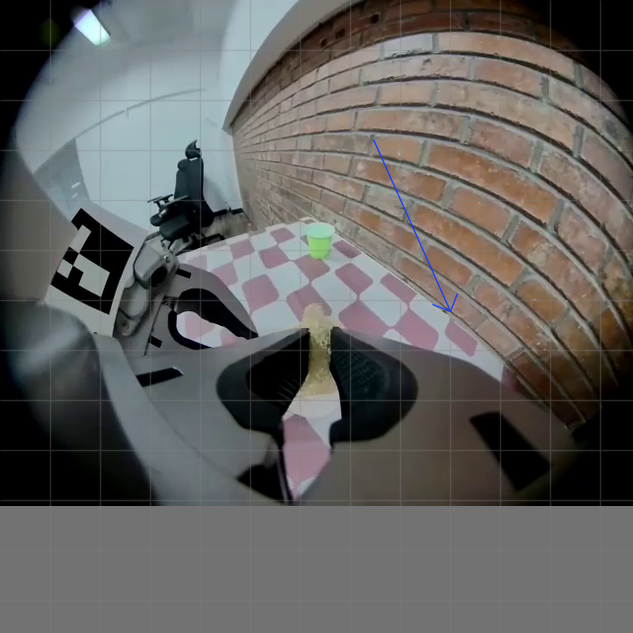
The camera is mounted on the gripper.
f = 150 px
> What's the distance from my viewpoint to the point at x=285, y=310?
It's about 11 inches away.
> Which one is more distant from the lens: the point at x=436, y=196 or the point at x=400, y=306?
The point at x=400, y=306 is further.
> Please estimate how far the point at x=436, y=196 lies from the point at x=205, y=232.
104 inches
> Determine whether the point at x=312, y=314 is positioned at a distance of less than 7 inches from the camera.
Yep.
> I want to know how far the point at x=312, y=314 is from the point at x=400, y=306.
Around 10 inches.
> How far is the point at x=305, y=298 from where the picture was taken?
Close to 12 inches.
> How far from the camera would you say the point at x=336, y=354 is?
The depth is 4 inches.
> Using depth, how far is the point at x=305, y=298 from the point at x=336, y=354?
My estimate is 8 inches.
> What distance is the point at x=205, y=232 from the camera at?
The depth is 78 inches.
